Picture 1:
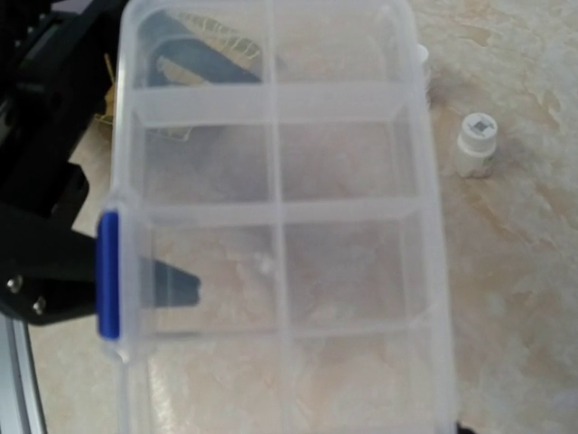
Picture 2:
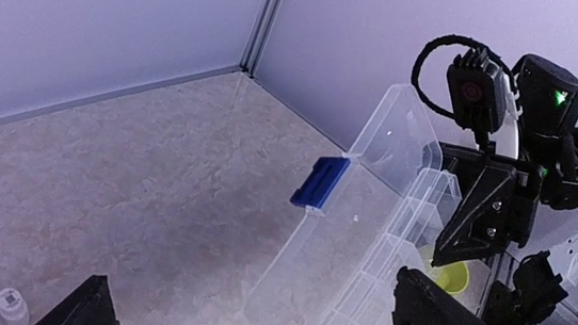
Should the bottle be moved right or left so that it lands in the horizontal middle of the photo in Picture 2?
right
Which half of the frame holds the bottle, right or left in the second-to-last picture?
right
